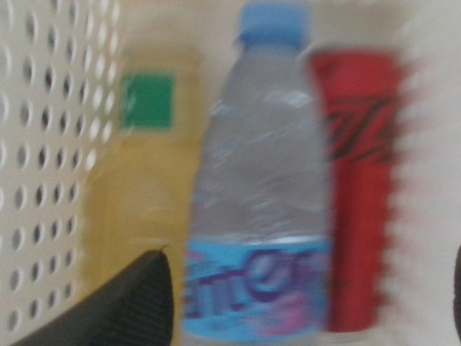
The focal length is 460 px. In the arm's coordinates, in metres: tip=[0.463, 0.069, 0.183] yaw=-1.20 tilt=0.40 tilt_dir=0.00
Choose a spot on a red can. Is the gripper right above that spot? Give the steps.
Red can: pixel (359, 182)
Spot straight below the gripper: (281, 238)
Offset right in the image ≈ 0.045 m
Offset up in the image ≈ 0.020 m
Image right, in the arm's axes = (cos(yaw), sin(yaw)) = (cos(-1.20), sin(-1.20)) = (0.362, -0.932)
Image up, in the arm's axes = (-sin(yaw), cos(yaw)) = (0.932, 0.362)
Move = offset right × image right + offset up × image up = 0.045 × (0.362, -0.932) + 0.020 × (0.932, 0.362) = (0.035, -0.035) m
New position = tip + move = (0.463, 0.069) + (0.035, -0.035) = (0.498, 0.034) m
Distance to move = √(0.035² + (-0.035)²) = 0.049 m
Lined up (within 0.02 m)? 0.049 ≥ 0.02, so no
